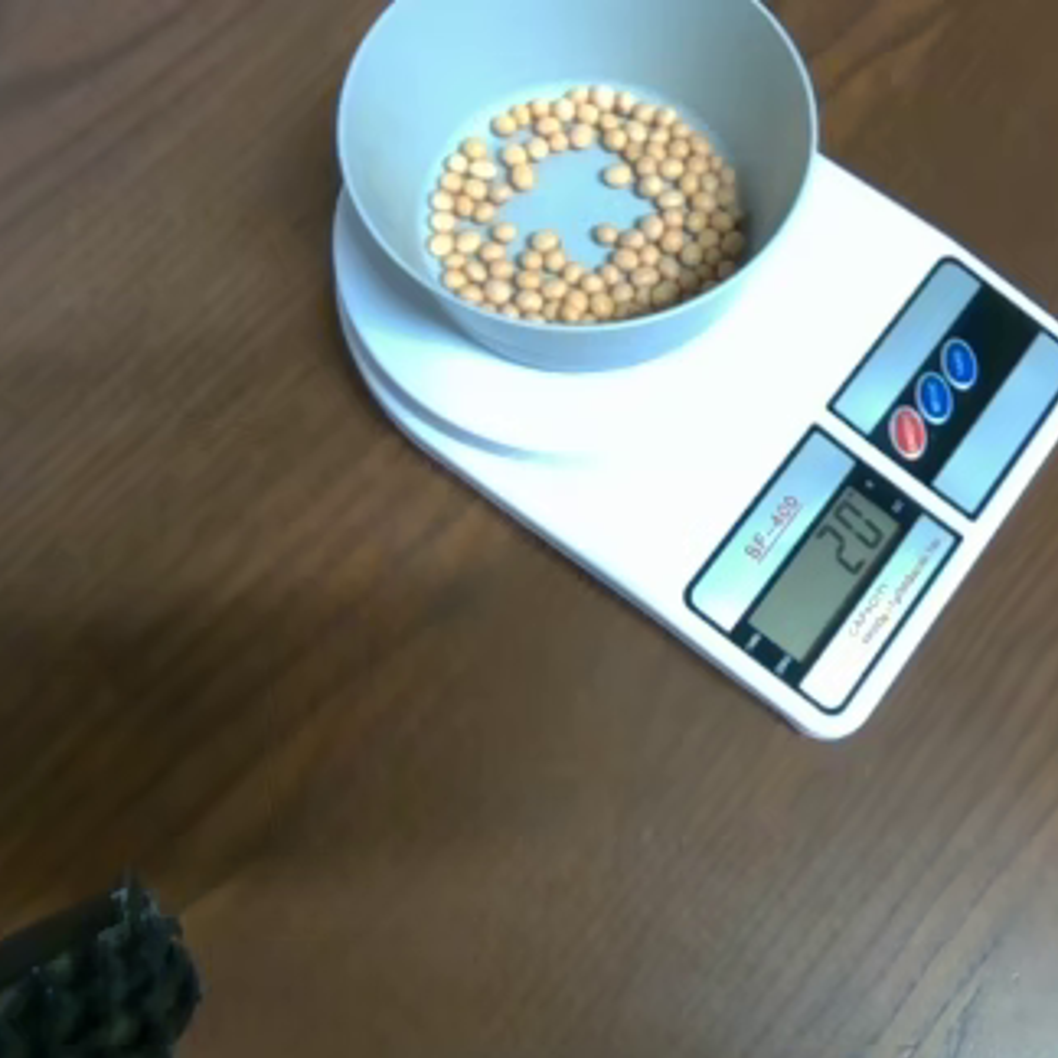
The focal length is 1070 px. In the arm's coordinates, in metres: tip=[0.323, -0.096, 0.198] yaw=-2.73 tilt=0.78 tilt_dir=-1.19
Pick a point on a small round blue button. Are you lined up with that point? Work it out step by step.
Small round blue button: at (961, 364)
Spot straight below the gripper: (661, 945)
Offset right in the picture ≈ 0.088 m
Offset up in the picture ≈ 0.170 m
Picture right, in the arm's axes = (cos(yaw), sin(yaw)) = (cos(-2.73), sin(-2.73)) = (-0.916, -0.400)
Picture up, in the arm's axes = (-sin(yaw), cos(yaw)) = (0.400, -0.916)
Move = offset right * picture right + offset up * picture up = 0.088 * (-0.916, -0.400) + 0.170 * (0.400, -0.916) = (-0.013, -0.191) m
Goal = tip + move = (0.323, -0.096) + (-0.013, -0.191) = (0.310, -0.287) m
Length of the move = sqrt((-0.013)^2 + (-0.191)^2) = 0.191 m
Lined up (within 0.02 m)? 0.191 >= 0.02, so no
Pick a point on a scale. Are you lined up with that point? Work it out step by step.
Scale: at (772, 478)
Spot straight below the gripper: (661, 945)
Offset right in the picture ≈ 0.030 m
Offset up in the picture ≈ 0.129 m
Picture right, in the arm's axes = (cos(yaw), sin(yaw)) = (cos(-2.73), sin(-2.73)) = (-0.916, -0.400)
Picture up, in the arm's axes = (-sin(yaw), cos(yaw)) = (0.400, -0.916)
Move = offset right * picture right + offset up * picture up = 0.030 * (-0.916, -0.400) + 0.129 * (0.400, -0.916) = (0.024, -0.130) m
Goal = tip + move = (0.323, -0.096) + (0.024, -0.130) = (0.347, -0.226) m
Length of the move = sqrt(0.024^2 + (-0.130)^2) = 0.132 m
Lined up (within 0.02 m)? 0.132 >= 0.02, so no
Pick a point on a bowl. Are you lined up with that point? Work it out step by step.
Bowl: at (462, 60)
Spot straight below the gripper: (661, 945)
Offset right in the picture ≈ -0.061 m
Offset up in the picture ≈ 0.233 m
Picture right, in the arm's axes = (cos(yaw), sin(yaw)) = (cos(-2.73), sin(-2.73)) = (-0.916, -0.400)
Picture up, in the arm's axes = (-sin(yaw), cos(yaw)) = (0.400, -0.916)
Move = offset right * picture right + offset up * picture up = -0.061 * (-0.916, -0.400) + 0.233 * (0.400, -0.916) = (0.149, -0.189) m
Goal = tip + move = (0.323, -0.096) + (0.149, -0.189) = (0.472, -0.285) m
Length of the move = sqrt(0.149^2 + (-0.189)^2) = 0.241 m
Lined up (within 0.02 m)? 0.241 >= 0.02, so no
